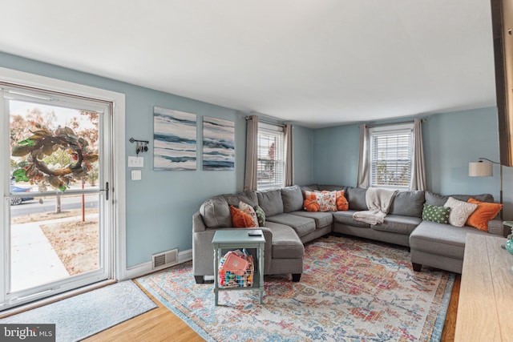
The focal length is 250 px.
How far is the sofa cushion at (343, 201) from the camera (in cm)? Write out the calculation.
Edges: (340, 190), (343, 211)
Actual size ≈ 40.4 cm
Apparent size = √((343 - 340)² + (211 - 190)²) = 21 px
Distance = focal length · actual size / apparent size = 250 · 40.4 / 21 = 481.0 cm
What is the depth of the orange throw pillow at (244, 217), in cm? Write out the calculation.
Edges: (232, 225), (256, 225)
Actual size ≈ 30.1 cm
Apparent size = 256 - 232 = 24 px
Distance = focal length · actual size / apparent size = 250 · 30.1 / 24 = 313.5 cm
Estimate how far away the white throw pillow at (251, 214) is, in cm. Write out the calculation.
Edges: (238, 203), (258, 226)
Actual size ≈ 41.2 cm
Apparent size = √((258 - 238)² + (226 - 203)²) = 30 px
Distance = focal length · actual size / apparent size = 250 · 41.2 / 30 = 343.3 cm
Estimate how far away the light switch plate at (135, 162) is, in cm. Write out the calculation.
Edges: (127, 161), (143, 161)
Actual size ≈ 18.8 cm
Apparent size = 143 - 127 = 16 px
Distance = focal length · actual size / apparent size = 250 · 18.8 / 16 = 293.8 cm
